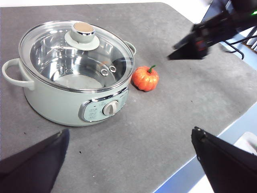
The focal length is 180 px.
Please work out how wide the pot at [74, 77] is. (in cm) 24.2
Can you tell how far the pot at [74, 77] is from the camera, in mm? 517
